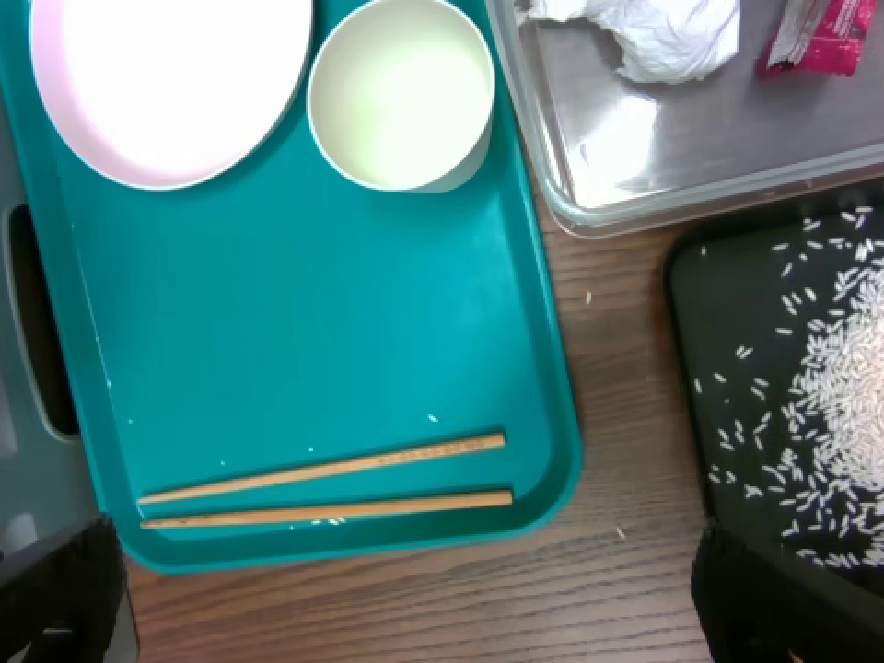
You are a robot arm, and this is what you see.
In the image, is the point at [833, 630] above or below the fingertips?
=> The point at [833, 630] appears below the fingertips in the image.
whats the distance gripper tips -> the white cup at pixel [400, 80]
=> The white cup at pixel [400, 80] lies roughly 20.0 cm from the fingertips.
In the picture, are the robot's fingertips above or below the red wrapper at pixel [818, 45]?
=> In the picture, the robot's fingertips are below the red wrapper at pixel [818, 45].
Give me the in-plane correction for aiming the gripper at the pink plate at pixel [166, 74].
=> Lining up the fingers on the pink plate at pixel [166, 74] means moving them 14.5 cm to the left and 6.2 cm up.
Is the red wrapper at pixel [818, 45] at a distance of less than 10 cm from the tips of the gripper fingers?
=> No
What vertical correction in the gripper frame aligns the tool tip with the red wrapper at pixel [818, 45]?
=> The up/down move of the end effector in its own frame that lines it up with the red wrapper at pixel [818, 45] is 7.6 cm up.
